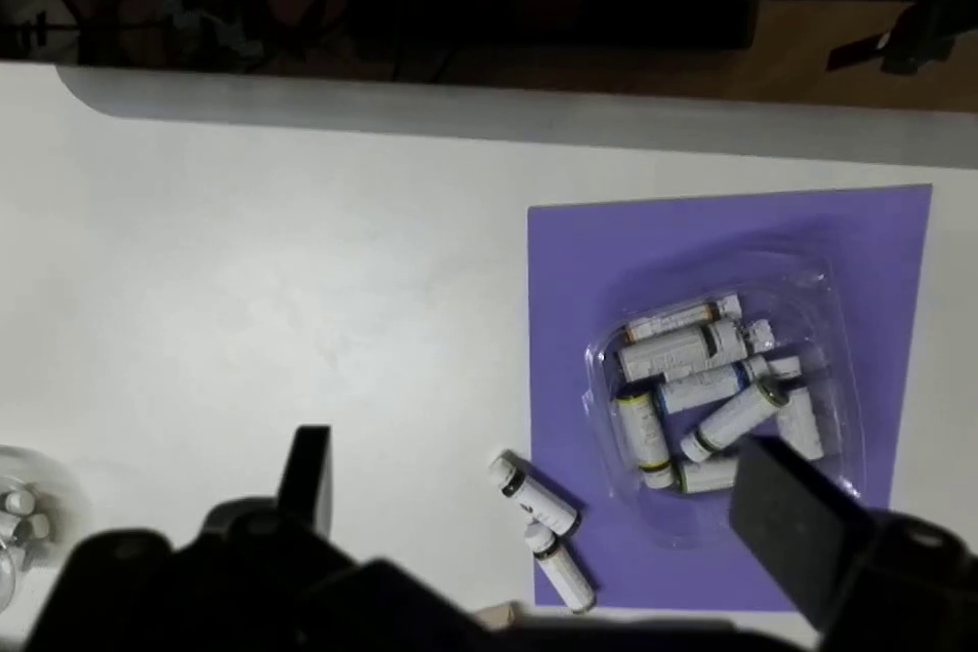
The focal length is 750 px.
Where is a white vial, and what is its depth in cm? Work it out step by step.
Pixel: (554, 560)
Edges: (530, 524), (588, 610)
Size in the image = √((588 - 530)² + (610 - 524)²) = 104 px
Physical size ≈ 8.3 cm
Depth = focal length × physical size / size in the image = 750 × 8.3 / 104 = 59.9 cm
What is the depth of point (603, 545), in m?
0.60
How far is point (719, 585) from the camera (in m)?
0.60
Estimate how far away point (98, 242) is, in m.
0.59
